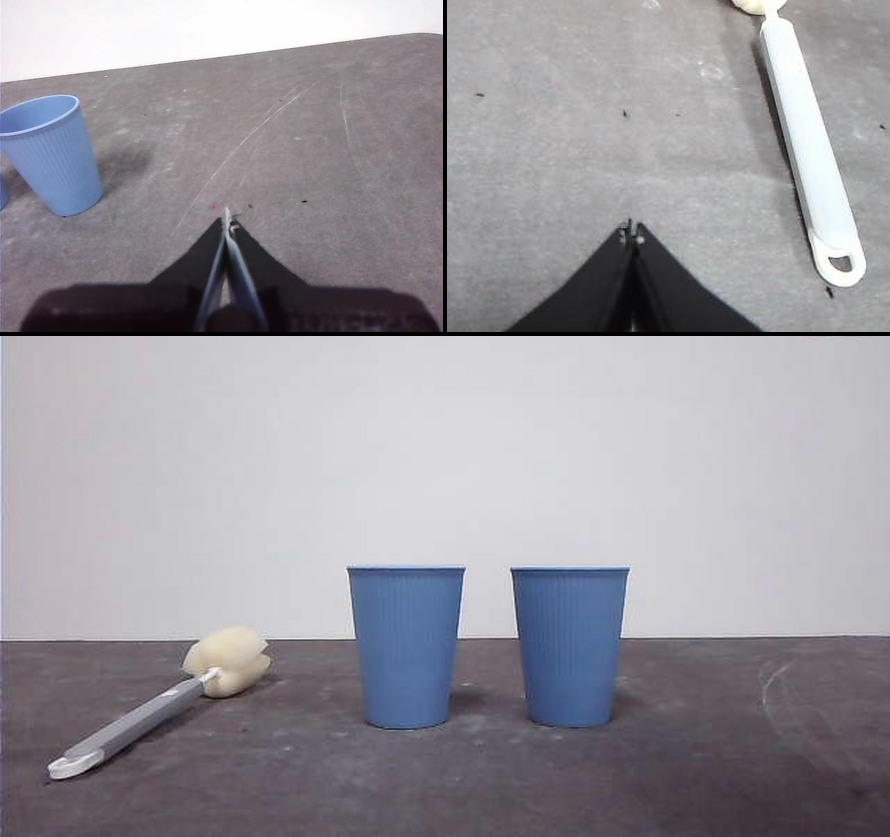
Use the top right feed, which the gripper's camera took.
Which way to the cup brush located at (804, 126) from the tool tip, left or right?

Right, no doubt.

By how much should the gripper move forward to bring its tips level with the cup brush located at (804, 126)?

Around 12.7 centimetres to go.

